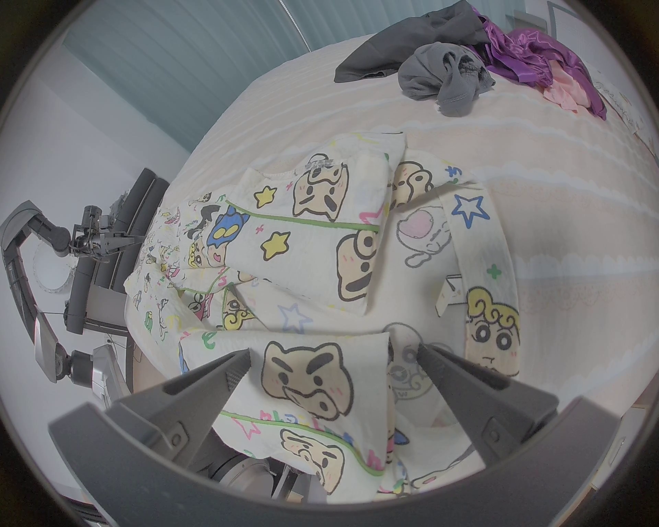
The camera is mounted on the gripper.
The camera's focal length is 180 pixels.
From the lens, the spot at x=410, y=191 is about 11 cm away.
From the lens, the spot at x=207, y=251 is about 14 cm away.
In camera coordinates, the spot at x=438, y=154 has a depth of 12 cm.
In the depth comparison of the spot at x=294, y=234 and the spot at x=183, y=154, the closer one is the spot at x=294, y=234.
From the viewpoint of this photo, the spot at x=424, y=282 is 10 cm away.
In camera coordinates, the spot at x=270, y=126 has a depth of 26 cm.
